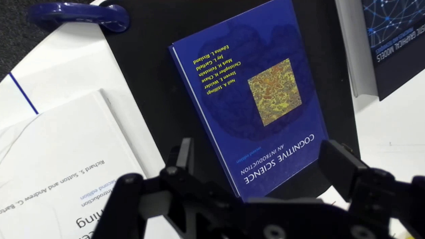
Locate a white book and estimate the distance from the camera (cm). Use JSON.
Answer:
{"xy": [47, 159], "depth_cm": 24.7}

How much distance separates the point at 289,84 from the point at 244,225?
11.76 inches

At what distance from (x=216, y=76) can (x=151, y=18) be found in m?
0.110

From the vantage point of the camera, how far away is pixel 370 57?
0.392 meters

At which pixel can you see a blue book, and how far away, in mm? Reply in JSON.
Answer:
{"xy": [230, 108], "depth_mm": 312}

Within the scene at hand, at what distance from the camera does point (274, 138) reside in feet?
1.142

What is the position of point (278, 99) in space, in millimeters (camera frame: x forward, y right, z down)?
(338, 97, -30)

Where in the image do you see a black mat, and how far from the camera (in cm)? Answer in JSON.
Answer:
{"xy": [142, 71], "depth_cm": 30.0}

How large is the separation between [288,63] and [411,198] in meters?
0.255

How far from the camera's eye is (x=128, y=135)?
0.309m

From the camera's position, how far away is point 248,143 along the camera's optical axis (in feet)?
1.089

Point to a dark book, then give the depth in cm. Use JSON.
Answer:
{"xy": [399, 41], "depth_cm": 40.6}

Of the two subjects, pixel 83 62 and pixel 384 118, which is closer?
pixel 83 62

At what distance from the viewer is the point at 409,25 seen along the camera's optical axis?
0.410 meters

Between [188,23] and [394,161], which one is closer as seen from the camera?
[188,23]

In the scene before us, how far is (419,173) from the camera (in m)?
0.583

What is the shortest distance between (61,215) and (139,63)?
201 millimetres

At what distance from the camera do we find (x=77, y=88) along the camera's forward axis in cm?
27.8

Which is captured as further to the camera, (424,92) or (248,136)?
(424,92)

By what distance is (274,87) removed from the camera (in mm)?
333

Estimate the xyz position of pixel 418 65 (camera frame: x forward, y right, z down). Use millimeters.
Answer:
(440, 388, -102)
